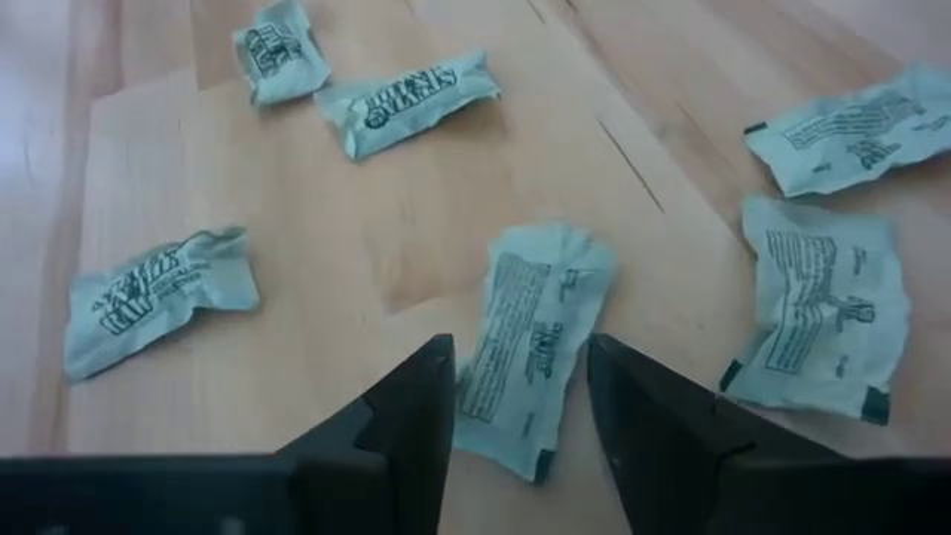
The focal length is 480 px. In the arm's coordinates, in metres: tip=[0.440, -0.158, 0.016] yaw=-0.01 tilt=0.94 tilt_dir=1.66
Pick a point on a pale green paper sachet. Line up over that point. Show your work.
Pale green paper sachet: at (137, 302)
Where the gripper would land: (524, 355)
Gap right in the image ~ -0.104 m
Gap up in the image ~ 0.021 m
Image right, in the arm's axes = (cos(yaw), sin(yaw)) = (cos(-0.01), sin(-0.01)) = (1.000, -0.010)
Image up, in the arm's axes = (-sin(yaw), cos(yaw)) = (0.010, 1.000)
Move = gap right * image right + gap up * image up = -0.104 * (1.000, -0.010) + 0.021 * (0.010, 1.000) = (-0.104, 0.022) m
Goal = tip + move = (0.440, -0.158) + (-0.104, 0.022) = (0.336, -0.136) m
Length of the move = sqrt((-0.104)**2 + 0.022**2) = 0.106 m
Already lined up (within 0.02 m)? 0.106 >= 0.02, so no
